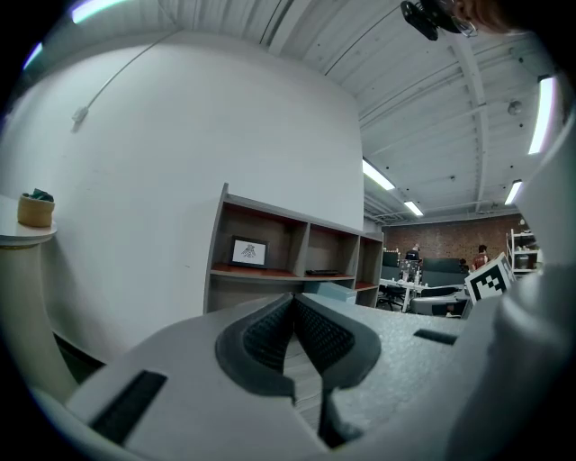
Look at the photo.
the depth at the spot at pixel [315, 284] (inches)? 20.8
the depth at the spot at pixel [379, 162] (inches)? 81.6
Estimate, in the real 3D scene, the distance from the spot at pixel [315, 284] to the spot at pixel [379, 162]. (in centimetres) 261.3
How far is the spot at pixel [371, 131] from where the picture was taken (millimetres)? 1497
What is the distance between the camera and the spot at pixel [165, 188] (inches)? 15.5
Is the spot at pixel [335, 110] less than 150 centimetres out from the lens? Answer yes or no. Yes.
